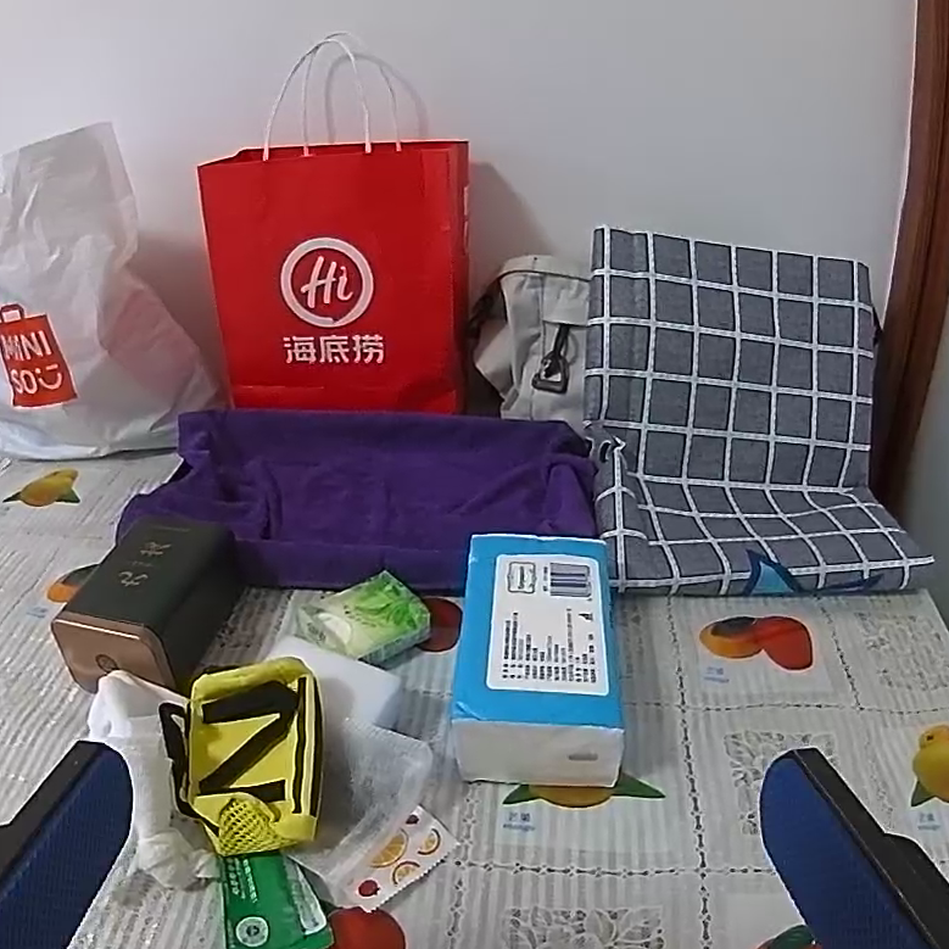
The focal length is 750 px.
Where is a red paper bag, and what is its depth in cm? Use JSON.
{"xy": [340, 266], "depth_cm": 63.3}
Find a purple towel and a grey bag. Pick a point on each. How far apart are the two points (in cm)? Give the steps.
Purple towel: at (319, 496), depth: about 63.0 cm
Grey bag: at (529, 321), depth: about 66.9 cm
Gap across the image: about 24.6 cm
Depth gap = 66.9 - 63.0 = 3.9 cm
Total distance = sqrt(gap across the image^2 + depth gap^2) = sqrt(24.6^2 + 3.9^2) = 24.9 cm
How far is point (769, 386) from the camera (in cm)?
60.1
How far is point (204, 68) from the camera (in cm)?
63.5
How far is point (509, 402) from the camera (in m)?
0.73
